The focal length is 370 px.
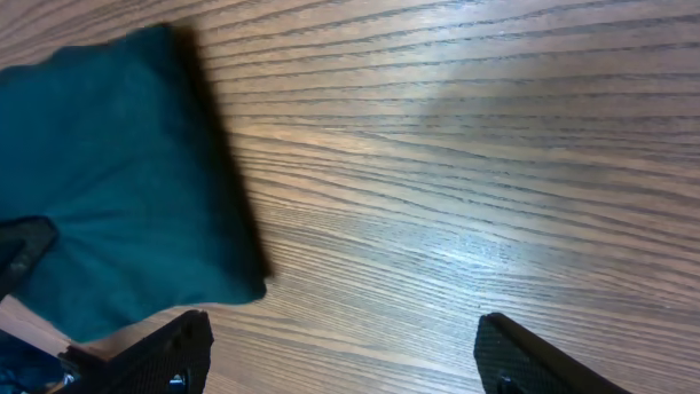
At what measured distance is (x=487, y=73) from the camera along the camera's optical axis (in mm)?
170

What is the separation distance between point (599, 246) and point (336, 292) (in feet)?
0.54

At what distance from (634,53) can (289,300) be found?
260 millimetres

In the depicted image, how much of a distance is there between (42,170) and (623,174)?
1.120 ft

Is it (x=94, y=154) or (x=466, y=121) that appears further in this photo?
(x=94, y=154)

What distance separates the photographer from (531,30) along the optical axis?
0.16m

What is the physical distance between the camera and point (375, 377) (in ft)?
0.97

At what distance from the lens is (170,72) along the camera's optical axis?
21.8 cm

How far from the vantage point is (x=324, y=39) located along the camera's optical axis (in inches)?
7.62

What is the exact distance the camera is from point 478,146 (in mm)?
186

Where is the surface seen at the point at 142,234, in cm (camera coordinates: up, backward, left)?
(-2.6, -25.6, 14.5)

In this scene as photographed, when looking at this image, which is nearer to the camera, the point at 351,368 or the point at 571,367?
the point at 571,367

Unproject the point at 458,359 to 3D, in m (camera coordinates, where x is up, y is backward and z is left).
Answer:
(-0.109, -0.251, -0.073)

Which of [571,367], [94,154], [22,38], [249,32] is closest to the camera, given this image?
[571,367]

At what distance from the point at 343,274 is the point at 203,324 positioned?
17.4 centimetres

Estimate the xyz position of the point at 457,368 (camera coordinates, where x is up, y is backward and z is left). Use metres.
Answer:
(-0.117, -0.255, -0.074)

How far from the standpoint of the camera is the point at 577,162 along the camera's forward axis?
0.560ft

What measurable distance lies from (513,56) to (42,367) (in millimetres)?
1938

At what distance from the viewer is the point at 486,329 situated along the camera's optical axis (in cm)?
9.0

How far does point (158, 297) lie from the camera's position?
0.28 metres

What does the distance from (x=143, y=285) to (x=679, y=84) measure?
1.095ft

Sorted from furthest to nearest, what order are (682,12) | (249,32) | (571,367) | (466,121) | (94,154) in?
1. (94,154)
2. (249,32)
3. (466,121)
4. (682,12)
5. (571,367)

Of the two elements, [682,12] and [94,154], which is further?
[94,154]
